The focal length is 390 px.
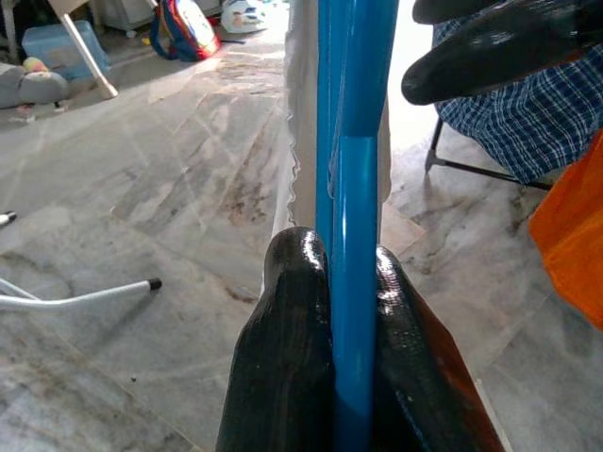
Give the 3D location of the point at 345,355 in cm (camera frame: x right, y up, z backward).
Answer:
(0.7, -1.9, -5.7)

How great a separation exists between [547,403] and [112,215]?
44.28 inches

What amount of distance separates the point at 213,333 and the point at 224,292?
106 mm

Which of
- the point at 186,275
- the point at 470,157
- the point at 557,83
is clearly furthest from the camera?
the point at 470,157

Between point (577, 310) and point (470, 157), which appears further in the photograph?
point (470, 157)

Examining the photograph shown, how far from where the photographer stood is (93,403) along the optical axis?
29.05 inches

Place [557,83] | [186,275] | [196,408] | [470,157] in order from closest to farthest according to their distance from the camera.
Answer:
1. [557,83]
2. [196,408]
3. [186,275]
4. [470,157]

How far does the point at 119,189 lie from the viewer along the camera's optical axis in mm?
1163

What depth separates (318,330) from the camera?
60 millimetres

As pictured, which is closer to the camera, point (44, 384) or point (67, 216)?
point (44, 384)

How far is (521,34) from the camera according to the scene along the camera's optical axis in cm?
12.3

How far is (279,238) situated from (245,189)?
3.509ft

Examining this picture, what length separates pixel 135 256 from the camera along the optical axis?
0.979 m

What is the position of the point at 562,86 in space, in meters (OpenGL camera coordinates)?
(0.402, 0.215, -0.579)

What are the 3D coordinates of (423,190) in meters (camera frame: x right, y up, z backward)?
(0.361, 0.106, -1.123)

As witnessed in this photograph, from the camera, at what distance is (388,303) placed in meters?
0.064

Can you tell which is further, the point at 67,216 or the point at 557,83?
the point at 67,216

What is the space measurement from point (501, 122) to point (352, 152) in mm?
740

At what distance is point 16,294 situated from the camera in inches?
32.94

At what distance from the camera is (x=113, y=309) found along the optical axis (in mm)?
876

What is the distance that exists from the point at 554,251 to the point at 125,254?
1033 millimetres

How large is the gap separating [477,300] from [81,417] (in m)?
0.849

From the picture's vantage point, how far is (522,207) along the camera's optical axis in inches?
41.69
